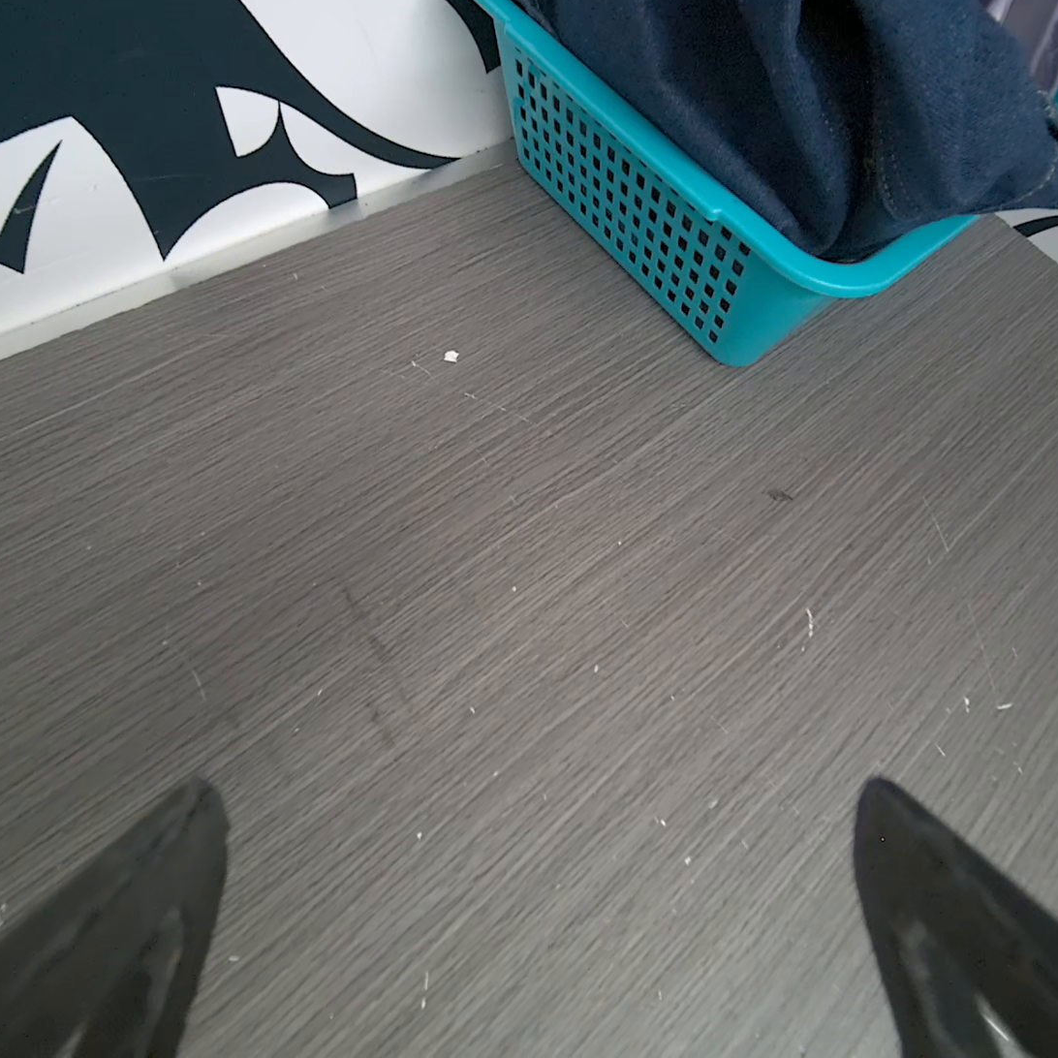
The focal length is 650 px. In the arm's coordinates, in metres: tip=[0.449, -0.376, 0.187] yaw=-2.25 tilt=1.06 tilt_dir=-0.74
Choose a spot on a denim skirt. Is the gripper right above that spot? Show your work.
Denim skirt: pixel (783, 66)
Where the gripper would land: (470, 880)
Offset right in the image ≈ 0.091 m
Offset up in the image ≈ 0.220 m
Image right, in the arm's axes = (cos(yaw), sin(yaw)) = (cos(-2.25), sin(-2.25)) = (-0.628, -0.778)
Image up, in the arm's axes = (-sin(yaw), cos(yaw)) = (0.778, -0.628)
Move = offset right * image right + offset up * image up = 0.091 * (-0.628, -0.778) + 0.220 * (0.778, -0.628) = (0.114, -0.209) m
New position = tip + move = (0.449, -0.376) + (0.114, -0.209) = (0.563, -0.585) m
Distance to move = sqrt(0.114^2 + (-0.209)^2) = 0.238 m
Lined up (within 0.02 m)? 0.238 >= 0.02, so no
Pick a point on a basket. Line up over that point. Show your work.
Basket: pixel (633, 187)
Where the gripper would land: (470, 880)
Offset right in the image ≈ 0.064 m
Offset up in the image ≈ 0.270 m
Image right, in the arm's axes = (cos(yaw), sin(yaw)) = (cos(-2.25), sin(-2.25)) = (-0.628, -0.778)
Image up, in the arm's axes = (-sin(yaw), cos(yaw)) = (0.778, -0.628)
Move = offset right * image right + offset up * image up = 0.064 * (-0.628, -0.778) + 0.270 * (0.778, -0.628) = (0.170, -0.219) m
New position = tip + move = (0.449, -0.376) + (0.170, -0.219) = (0.619, -0.595) m
Distance to move = sqrt(0.170^2 + (-0.219)^2) = 0.277 m
Lined up before the move (within 0.02 m)? 0.277 >= 0.02, so no
